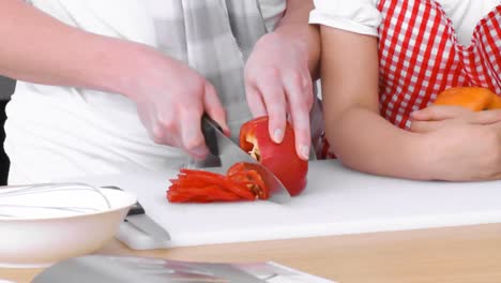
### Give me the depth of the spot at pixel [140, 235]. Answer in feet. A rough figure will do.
5

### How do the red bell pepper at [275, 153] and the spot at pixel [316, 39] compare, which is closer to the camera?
red bell pepper at [275, 153]

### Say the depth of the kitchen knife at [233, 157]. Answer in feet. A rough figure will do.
6

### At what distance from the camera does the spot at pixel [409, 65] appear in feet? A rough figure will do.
7

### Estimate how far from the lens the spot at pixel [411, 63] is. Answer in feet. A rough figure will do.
7

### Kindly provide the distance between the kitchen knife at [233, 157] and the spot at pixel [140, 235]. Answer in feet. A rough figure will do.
1

